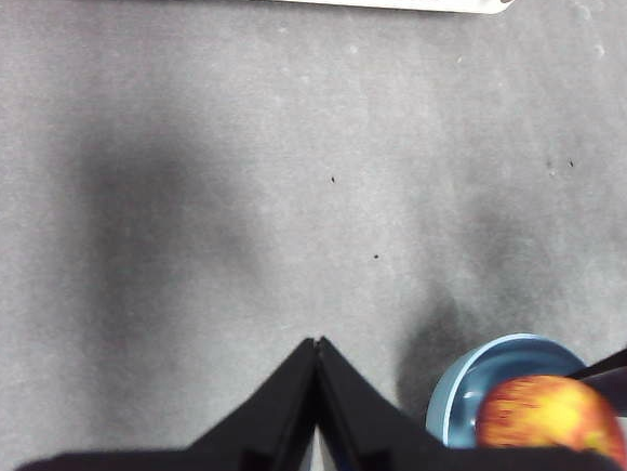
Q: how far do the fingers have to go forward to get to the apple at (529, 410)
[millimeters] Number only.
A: 90
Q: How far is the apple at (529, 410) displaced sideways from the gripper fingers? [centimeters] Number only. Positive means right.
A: +10.1
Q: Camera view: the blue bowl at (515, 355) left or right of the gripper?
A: right
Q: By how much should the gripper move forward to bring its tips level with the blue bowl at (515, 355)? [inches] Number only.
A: 6.4
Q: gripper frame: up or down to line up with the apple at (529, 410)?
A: down
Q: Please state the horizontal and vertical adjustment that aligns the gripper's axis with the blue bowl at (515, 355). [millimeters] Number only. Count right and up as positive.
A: [+124, -97]
